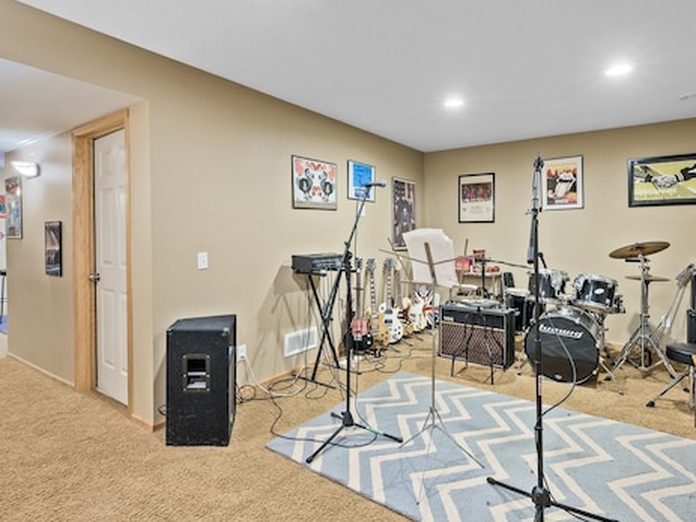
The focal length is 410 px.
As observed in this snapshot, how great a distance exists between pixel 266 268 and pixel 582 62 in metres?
2.79

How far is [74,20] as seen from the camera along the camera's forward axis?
7.27 ft

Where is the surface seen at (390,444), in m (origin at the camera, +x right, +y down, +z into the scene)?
(0.27, 1.10, 2.49)

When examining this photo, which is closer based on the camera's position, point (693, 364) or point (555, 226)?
point (693, 364)

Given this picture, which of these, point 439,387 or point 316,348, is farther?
point 316,348

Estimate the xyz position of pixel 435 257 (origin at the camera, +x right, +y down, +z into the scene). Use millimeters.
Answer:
(585, -23, 2650)

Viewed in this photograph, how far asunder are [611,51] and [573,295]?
82.2 inches

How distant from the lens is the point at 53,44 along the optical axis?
2.28 m

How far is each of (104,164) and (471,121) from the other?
3321 mm

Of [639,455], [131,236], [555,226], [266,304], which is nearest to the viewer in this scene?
[639,455]

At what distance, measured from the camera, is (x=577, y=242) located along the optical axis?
4505 mm

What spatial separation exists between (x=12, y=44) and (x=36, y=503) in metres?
2.27

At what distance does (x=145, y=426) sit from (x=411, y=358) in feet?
7.63

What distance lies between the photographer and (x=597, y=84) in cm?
295

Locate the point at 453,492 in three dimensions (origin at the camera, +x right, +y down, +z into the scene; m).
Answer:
(0.53, 1.14, 2.03)

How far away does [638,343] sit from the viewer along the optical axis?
4114mm

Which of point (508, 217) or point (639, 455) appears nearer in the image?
point (639, 455)

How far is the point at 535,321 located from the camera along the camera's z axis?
1.76 m

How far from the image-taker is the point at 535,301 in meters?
1.77

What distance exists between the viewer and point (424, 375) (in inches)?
143

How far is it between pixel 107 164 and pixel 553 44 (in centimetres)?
327

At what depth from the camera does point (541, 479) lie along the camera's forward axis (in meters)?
1.76

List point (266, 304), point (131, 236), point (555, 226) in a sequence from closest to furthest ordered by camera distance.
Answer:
point (131, 236) → point (266, 304) → point (555, 226)
